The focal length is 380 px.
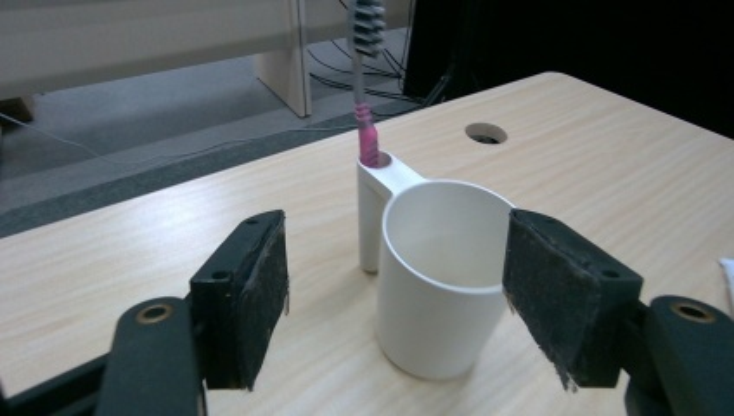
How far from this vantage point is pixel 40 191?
131.5 cm

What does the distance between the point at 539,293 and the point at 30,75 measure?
5.031 ft

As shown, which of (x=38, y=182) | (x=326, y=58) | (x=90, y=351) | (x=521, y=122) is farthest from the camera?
(x=326, y=58)

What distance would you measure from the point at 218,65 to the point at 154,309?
2.404 metres

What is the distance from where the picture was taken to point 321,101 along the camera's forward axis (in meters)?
1.871

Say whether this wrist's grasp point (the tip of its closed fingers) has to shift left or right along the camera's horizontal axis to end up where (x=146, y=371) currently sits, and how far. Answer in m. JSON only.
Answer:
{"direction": "left", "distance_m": 0.040}

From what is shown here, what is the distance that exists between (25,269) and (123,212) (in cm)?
7.6

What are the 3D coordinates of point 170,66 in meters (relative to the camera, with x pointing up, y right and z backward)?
(0.499, -0.695, -1.319)

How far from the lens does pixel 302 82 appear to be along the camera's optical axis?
161.7 cm

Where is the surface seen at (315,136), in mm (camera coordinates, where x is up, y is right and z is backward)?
(312, -223, -1630)

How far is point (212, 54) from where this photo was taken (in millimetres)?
1372

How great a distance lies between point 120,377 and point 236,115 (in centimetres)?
184.7

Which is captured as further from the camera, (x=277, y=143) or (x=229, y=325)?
(x=277, y=143)

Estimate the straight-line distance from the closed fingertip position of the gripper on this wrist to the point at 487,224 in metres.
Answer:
0.115

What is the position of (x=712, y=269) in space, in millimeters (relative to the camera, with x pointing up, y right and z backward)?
(-49, 275, -297)

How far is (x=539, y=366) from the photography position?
0.233 m

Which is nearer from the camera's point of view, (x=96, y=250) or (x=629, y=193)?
(x=96, y=250)

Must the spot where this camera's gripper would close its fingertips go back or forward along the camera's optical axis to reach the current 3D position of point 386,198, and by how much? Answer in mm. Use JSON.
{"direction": "forward", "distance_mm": 95}

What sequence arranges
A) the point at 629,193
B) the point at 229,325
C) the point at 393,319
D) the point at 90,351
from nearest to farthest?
1. the point at 229,325
2. the point at 393,319
3. the point at 90,351
4. the point at 629,193

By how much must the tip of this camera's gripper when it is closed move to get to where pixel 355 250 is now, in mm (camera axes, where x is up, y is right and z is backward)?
(-26, -19, -186)

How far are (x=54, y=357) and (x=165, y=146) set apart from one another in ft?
4.960

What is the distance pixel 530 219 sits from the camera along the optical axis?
93 millimetres

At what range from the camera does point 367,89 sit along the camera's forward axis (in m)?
1.902

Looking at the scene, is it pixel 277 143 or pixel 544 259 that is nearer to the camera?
pixel 544 259

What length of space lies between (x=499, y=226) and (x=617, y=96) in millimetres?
463

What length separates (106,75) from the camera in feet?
4.034

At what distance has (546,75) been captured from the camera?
1.907 ft
